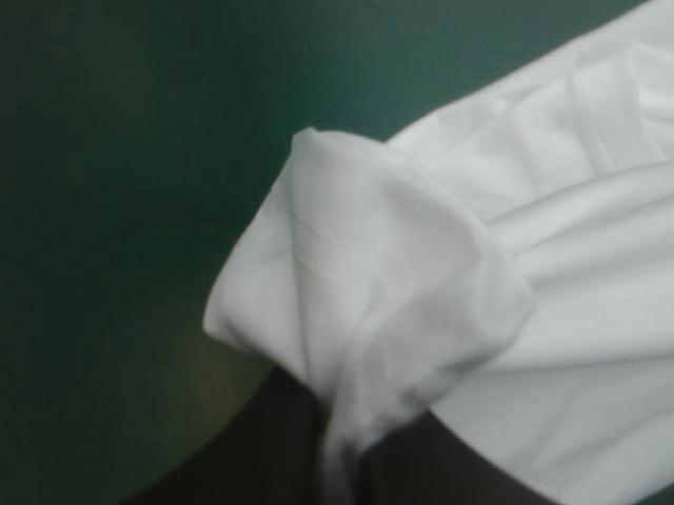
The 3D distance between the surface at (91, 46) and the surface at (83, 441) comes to two hundred one millimetres.
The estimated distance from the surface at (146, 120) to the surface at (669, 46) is two hundred forty-four millimetres.
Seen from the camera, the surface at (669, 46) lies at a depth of two hundred twenty-eight millimetres.
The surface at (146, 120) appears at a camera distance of two hundred sixty-five millimetres.
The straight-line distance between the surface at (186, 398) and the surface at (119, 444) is forty-three millimetres.
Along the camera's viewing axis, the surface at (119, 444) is two hundred sixty-two millimetres out.
